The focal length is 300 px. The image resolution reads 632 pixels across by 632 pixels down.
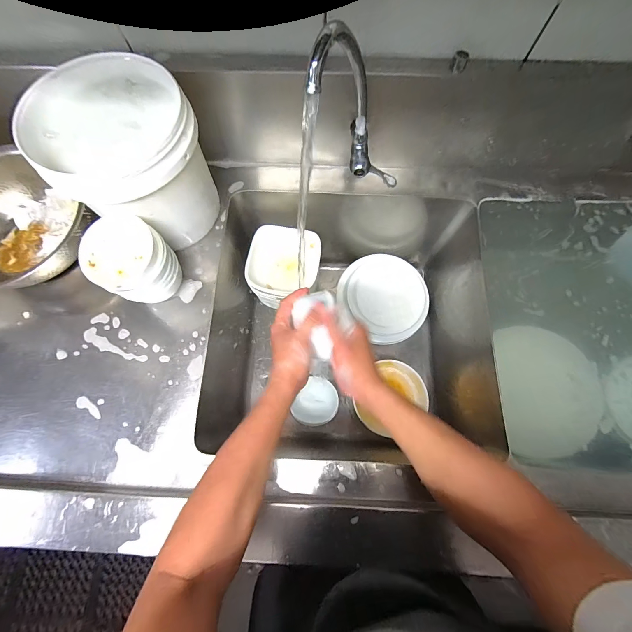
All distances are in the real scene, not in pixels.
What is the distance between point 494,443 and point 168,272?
0.596 meters

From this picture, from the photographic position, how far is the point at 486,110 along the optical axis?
501mm

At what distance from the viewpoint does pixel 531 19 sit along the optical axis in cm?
41.5

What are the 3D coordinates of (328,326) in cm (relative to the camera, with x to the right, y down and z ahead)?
(1.6, 1.4, 40.5)

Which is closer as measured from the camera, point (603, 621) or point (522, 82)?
point (603, 621)

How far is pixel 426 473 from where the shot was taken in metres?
0.360

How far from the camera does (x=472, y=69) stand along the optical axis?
44.4cm

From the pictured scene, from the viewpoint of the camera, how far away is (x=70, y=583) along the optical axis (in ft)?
3.615

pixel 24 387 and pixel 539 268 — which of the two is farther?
pixel 539 268

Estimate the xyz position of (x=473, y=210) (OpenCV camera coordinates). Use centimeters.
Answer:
(30.7, -20.5, 59.2)

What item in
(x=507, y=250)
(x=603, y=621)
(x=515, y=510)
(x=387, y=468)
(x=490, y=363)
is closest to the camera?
(x=603, y=621)

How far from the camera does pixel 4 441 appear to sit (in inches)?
18.44

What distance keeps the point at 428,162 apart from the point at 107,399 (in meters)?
0.704

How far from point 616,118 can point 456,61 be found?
32.3 cm

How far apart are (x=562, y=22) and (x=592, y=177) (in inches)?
11.40

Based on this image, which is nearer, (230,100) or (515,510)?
(515,510)

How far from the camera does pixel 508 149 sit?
0.563m

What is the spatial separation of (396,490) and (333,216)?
2.225ft

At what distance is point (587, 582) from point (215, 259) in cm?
61.2

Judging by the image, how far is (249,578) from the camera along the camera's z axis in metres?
0.635

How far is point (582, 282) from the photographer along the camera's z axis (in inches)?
21.36

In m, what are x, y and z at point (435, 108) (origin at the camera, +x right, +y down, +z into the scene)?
(0.197, -0.344, 0.501)

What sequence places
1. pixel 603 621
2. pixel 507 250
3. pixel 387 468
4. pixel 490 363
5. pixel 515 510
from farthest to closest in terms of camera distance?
1. pixel 507 250
2. pixel 490 363
3. pixel 387 468
4. pixel 515 510
5. pixel 603 621
